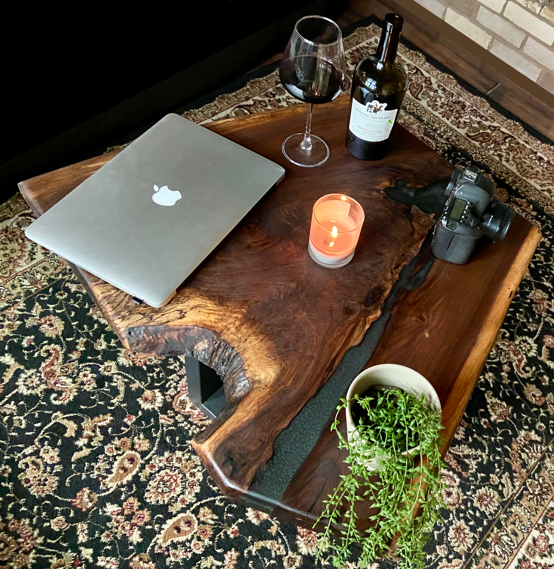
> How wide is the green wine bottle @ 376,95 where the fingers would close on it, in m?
0.070 metres
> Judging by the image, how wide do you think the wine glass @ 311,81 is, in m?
0.087 metres
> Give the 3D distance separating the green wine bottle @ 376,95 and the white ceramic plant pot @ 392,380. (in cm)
39.0 centimetres
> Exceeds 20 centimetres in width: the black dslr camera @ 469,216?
Nope
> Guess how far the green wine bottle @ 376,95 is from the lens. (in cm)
109.4 centimetres
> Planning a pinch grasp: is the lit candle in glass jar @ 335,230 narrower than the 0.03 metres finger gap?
Nope
